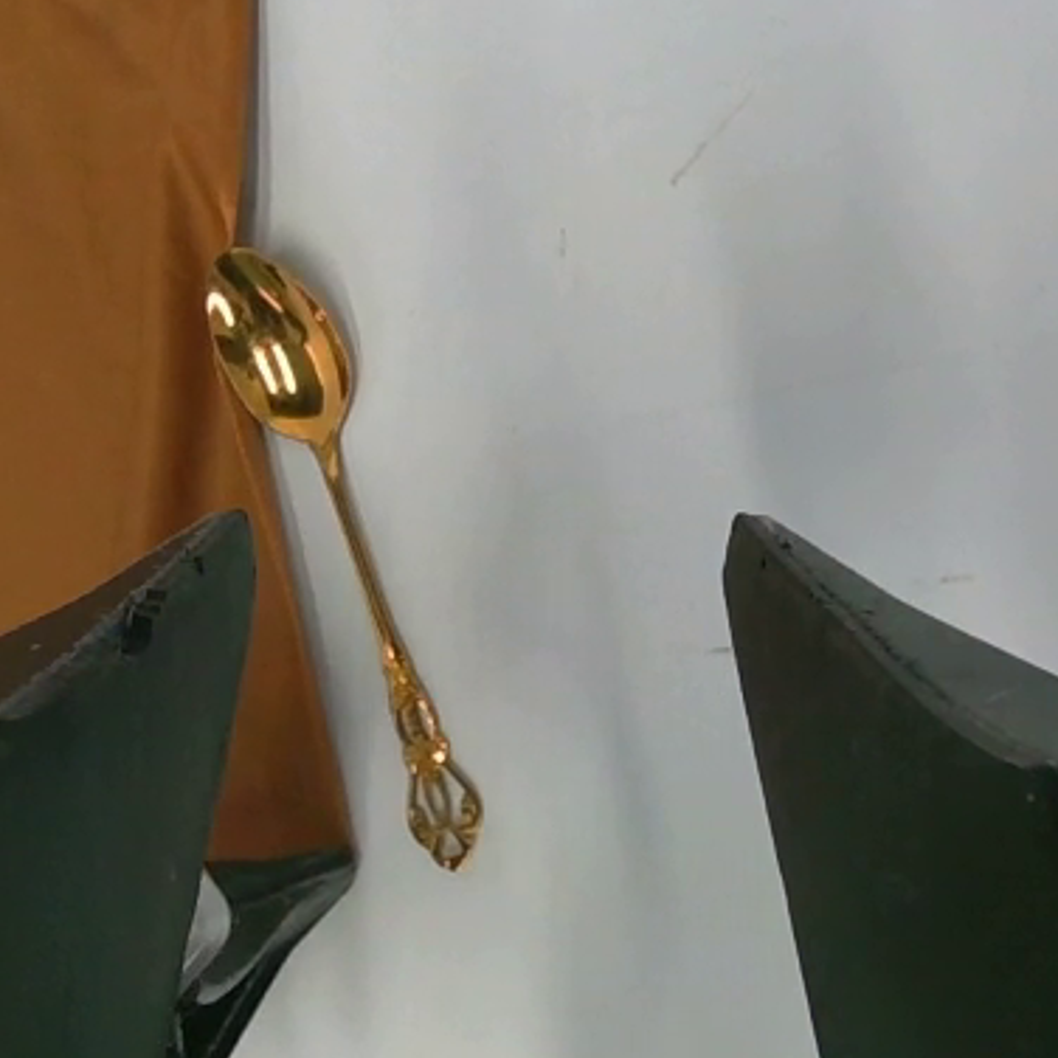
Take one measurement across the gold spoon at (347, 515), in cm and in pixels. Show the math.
Actual size ~ 19.6 cm
Edge pixels: (238, 249), (478, 832)
Size in the image = sqrt((478 - 238)**2 + (832 - 249)**2) = 630 px
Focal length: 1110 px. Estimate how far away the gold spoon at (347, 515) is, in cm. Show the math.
Depth = focal length * actual size / size in the image = 1110 * 19.6 / 630 = 34.5 cm
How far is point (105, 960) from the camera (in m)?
0.095
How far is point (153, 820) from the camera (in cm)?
10.7
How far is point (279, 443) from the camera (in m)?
0.374
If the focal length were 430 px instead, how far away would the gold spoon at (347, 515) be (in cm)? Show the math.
Depth = focal length * actual size / size in the image = 430 * 19.6 / 630 = 13.4 cm
